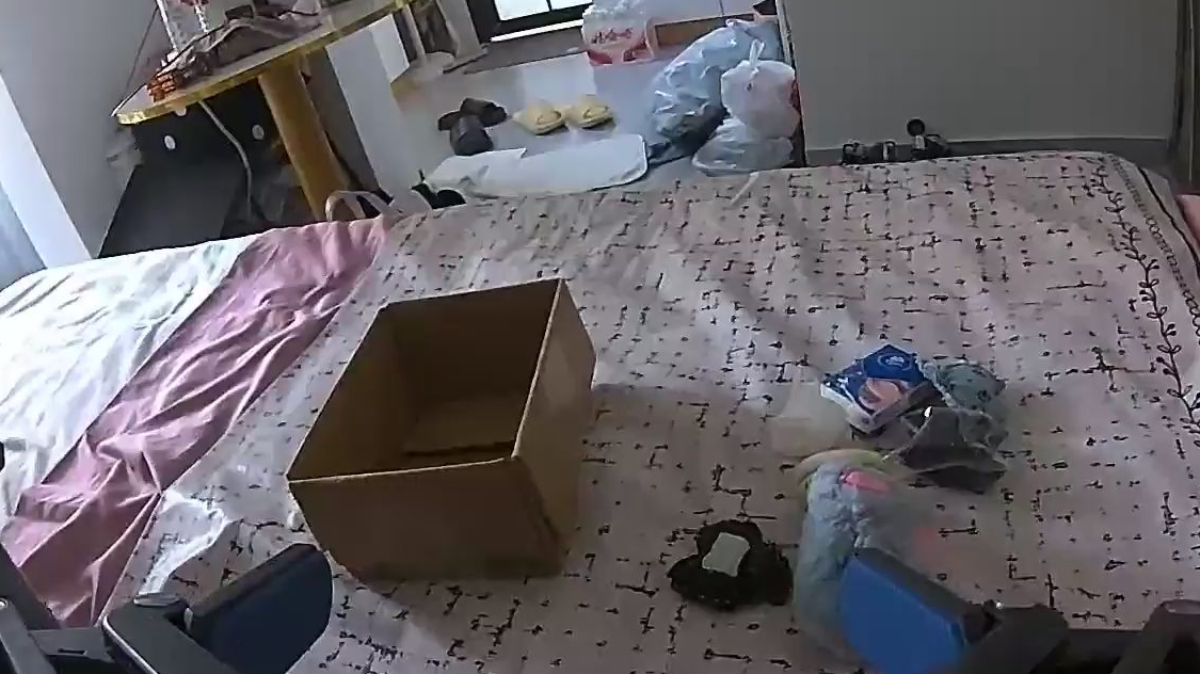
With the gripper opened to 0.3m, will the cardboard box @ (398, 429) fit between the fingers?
yep
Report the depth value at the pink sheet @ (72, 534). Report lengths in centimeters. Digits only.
62.4
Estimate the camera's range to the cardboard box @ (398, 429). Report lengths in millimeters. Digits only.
610
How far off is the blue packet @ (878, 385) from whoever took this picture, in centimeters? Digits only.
52.1
